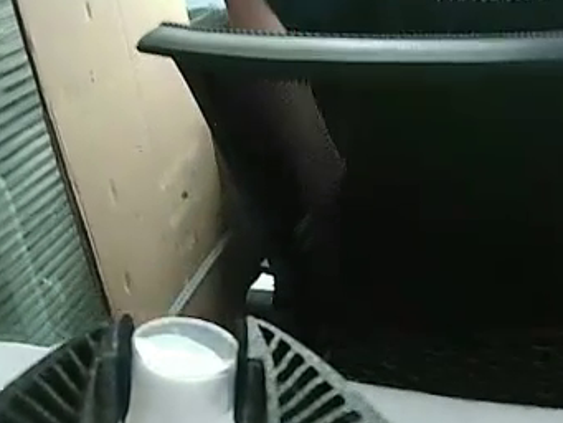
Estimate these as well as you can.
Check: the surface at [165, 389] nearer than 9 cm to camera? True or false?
False
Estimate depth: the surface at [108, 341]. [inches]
Roughly 4.9 in from the viewpoint.
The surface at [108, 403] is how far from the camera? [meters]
It's 0.118 m away.
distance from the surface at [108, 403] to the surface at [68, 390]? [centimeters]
Roughly 1.1 cm in a straight line.
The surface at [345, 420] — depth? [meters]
Somewhere near 0.108 m.
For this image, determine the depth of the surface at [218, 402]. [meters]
It's about 0.131 m away.
